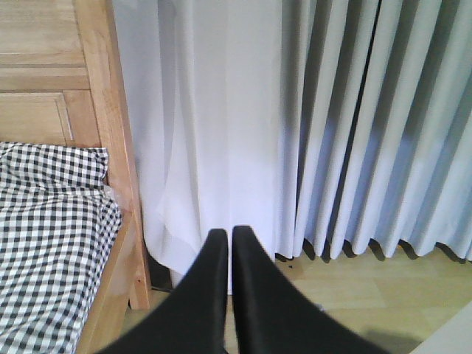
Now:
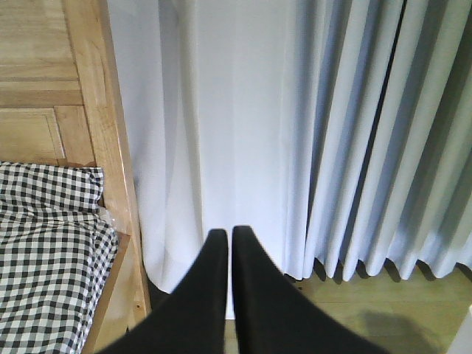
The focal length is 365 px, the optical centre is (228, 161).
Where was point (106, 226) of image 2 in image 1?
[111, 201]
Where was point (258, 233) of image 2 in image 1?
[250, 211]
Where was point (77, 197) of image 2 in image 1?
[83, 174]
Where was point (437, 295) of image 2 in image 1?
[419, 272]
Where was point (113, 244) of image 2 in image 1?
[117, 218]
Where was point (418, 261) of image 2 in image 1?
[400, 241]
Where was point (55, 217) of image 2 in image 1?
[64, 192]
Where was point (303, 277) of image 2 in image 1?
[293, 256]
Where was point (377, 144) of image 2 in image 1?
[360, 129]
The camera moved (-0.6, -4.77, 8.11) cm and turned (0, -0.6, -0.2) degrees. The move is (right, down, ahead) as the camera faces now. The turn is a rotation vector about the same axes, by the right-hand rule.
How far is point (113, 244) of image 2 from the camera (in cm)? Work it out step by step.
Same point in image 1: (117, 218)
Lens distortion: small
Without the rotation = (117, 218) rotated by (0, 0.6, 0.2) degrees = (121, 217)
Parallax in y = 217 - 244 = -27 px
Pixels from centre = 217 - 161 = 56 px
Depth = (focal length · move down - pixels from centre · move ahead) / parallax = (365 · (-4.77) - 56 · 8.11) / (-27) = (-1741.05 - 454.16) / (-27) = -2195.21 / (-27) = 81.3 cm
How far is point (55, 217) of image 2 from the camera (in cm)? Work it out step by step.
Same point in image 1: (64, 192)
Lens distortion: small
Without the rotation = (64, 192) rotated by (0, 0.6, 0.2) degrees = (68, 191)
Parallax in y = 191 - 217 = -26 px
Pixels from centre = 191 - 161 = 30 px
Depth = (focal length · move down - pixels from centre · move ahead) / parallax = (365 · (-4.77) - 30 · 8.11) / (-26) = (-1741.05 - 243.3) / (-26) = -1984.35 / (-26) = 76.3 cm
